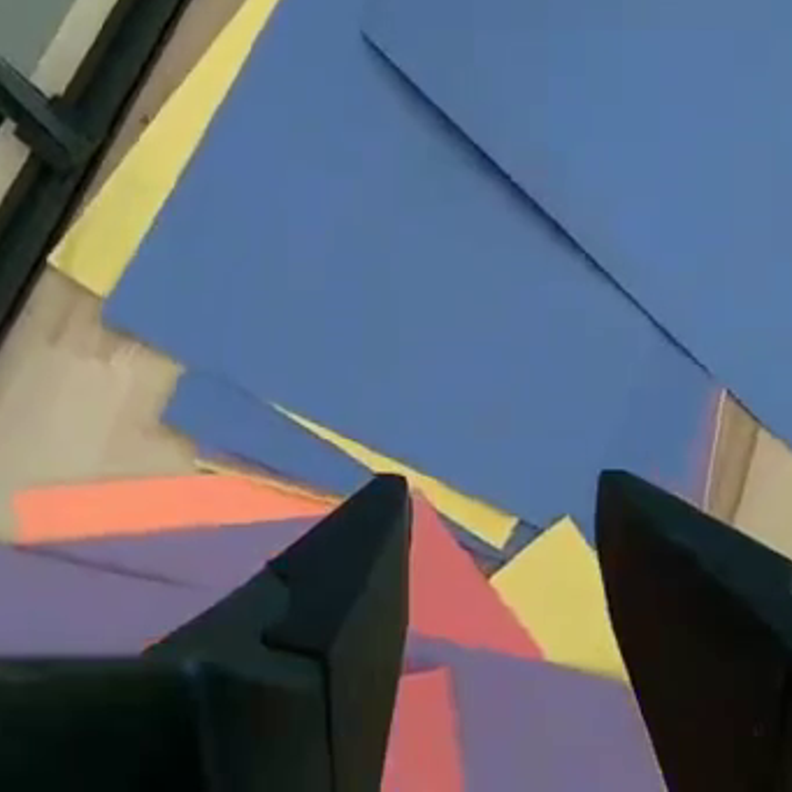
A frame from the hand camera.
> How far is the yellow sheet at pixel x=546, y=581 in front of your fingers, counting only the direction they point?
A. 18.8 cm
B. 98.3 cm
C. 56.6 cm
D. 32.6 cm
A.
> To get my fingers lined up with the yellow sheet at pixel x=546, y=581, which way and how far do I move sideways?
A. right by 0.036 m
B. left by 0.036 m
A.
